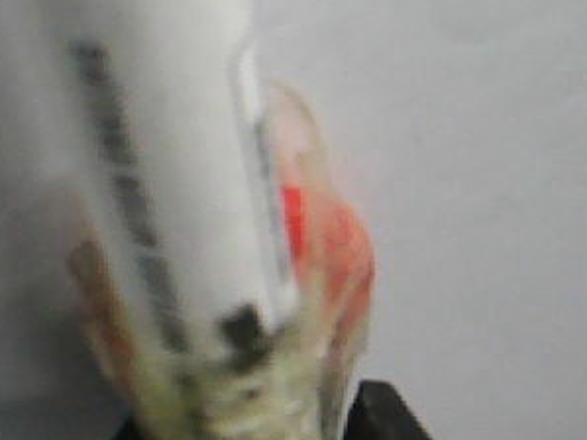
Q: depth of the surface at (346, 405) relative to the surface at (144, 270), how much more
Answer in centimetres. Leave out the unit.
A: 6.4
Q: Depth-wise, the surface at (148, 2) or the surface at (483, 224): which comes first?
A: surface at (148, 2)
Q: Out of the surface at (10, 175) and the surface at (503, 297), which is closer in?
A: surface at (10, 175)
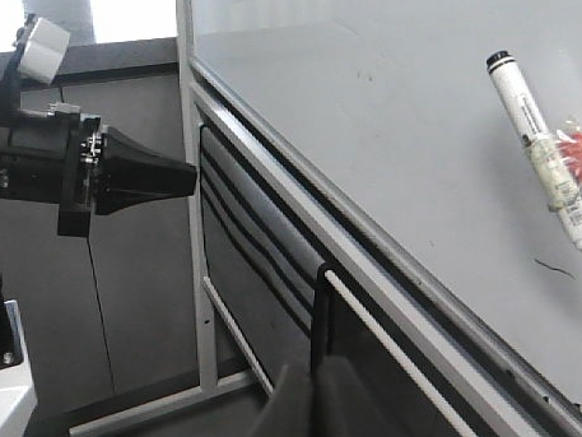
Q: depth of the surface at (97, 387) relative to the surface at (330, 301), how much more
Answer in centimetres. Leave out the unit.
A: 55.1
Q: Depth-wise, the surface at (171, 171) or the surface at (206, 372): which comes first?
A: surface at (171, 171)
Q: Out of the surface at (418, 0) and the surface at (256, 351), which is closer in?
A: surface at (418, 0)
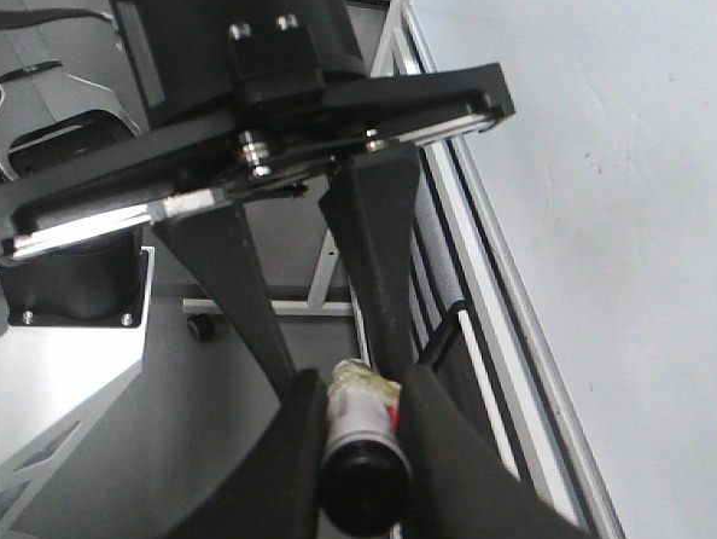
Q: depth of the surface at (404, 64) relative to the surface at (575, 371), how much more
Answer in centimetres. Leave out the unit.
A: 35.5
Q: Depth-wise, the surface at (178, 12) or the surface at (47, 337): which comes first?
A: surface at (178, 12)
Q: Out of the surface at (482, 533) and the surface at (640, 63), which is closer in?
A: surface at (482, 533)
